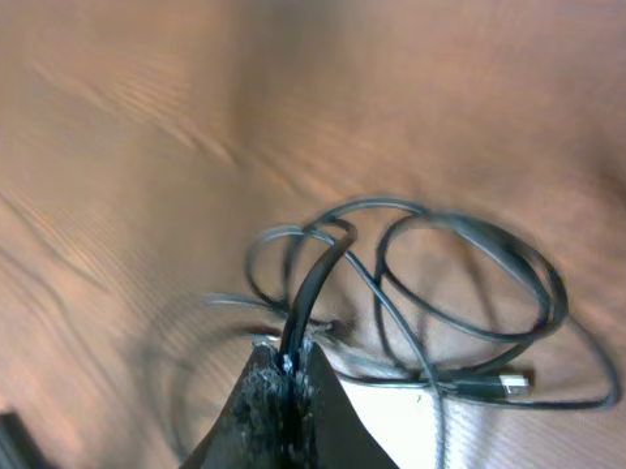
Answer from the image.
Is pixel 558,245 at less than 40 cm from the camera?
Yes
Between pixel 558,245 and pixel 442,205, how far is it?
7.4 cm
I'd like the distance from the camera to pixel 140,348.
41.0 cm
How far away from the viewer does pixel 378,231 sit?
32.2 cm
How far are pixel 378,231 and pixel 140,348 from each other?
26.5 cm
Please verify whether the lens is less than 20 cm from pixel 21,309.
No
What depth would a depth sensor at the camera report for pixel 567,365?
25.6 cm
